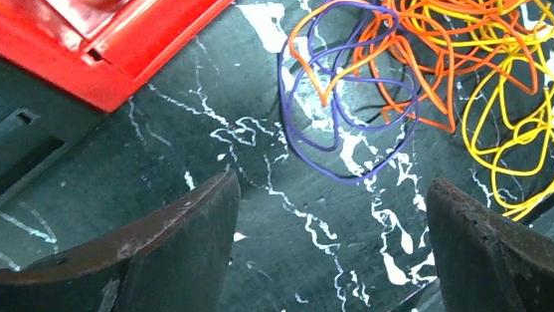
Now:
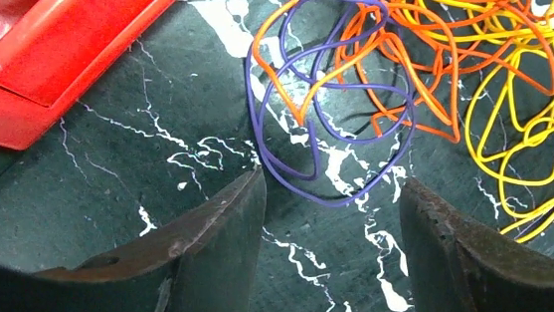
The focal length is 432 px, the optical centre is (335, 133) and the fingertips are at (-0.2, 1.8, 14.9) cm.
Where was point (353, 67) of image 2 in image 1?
[367, 64]
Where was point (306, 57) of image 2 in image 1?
[329, 55]
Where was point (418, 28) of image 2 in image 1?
[423, 34]
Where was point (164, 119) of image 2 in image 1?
[211, 99]
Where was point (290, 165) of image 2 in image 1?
[311, 146]
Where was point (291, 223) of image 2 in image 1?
[309, 196]
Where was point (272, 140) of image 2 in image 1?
[297, 123]
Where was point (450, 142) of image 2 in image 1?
[448, 134]
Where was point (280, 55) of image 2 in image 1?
[308, 52]
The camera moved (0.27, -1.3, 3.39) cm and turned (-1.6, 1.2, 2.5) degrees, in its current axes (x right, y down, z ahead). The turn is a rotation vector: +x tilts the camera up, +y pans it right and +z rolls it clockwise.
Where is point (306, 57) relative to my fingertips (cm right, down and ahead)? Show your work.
In image 1: (329, 55)
Lens distortion: small
With the camera's turn undone = (329, 55) rotated by (1.6, -1.2, -2.5) degrees = (316, 43)
Parallax in y = 43 - 57 = -14 px
Pixels from centre = 43 - 133 = -90 px
Depth = (focal length * move down - pixels from centre * move ahead) / parallax = (432 * (-1.3) - (-90) * 3.39) / (-14) = (-561.6 - (-305.1)) / (-14) = -256.5 / (-14) = 18.3 cm
Right of the camera = (x - centre x) * depth / focal length = (306 - 335) * 18.3 / 432 = -1.2 cm
Down from the camera = (y - centre y) * depth / focal length = (57 - 133) * 18.3 / 432 = -3.2 cm
Offset = (right, down, depth) - fingertips = (-1.2, -3.2, 18.3) - (-0.2, 1.8, 14.9) = (-1.0, -5.0, 3.4) cm
Would the fingertips close on that exact spot? no
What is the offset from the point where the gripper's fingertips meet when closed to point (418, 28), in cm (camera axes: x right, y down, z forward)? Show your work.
In image 1: (423, 34)
Lens distortion: small
With the camera's turn undone = (423, 34) rotated by (1.6, -1.2, -2.5) degrees = (410, 18)
Parallax in y = 18 - 28 = -10 px
Pixels from centre = 18 - 133 = -115 px
Depth = (focal length * move down - pixels from centre * move ahead) / parallax = (432 * (-1.3) - (-115) * 3.39) / (-10) = (-561.6 - (-389.85)) / (-10) = -171.75 / (-10) = 17.2 cm
Right of the camera = (x - centre x) * depth / focal length = (418 - 335) * 17.2 / 432 = 3.3 cm
Down from the camera = (y - centre y) * depth / focal length = (28 - 133) * 17.2 / 432 = -4.2 cm
Offset = (right, down, depth) - fingertips = (3.3, -4.2, 17.2) - (-0.2, 1.8, 14.9) = (3.5, -6.0, 2.3) cm
Would the fingertips close on that exact spot? no
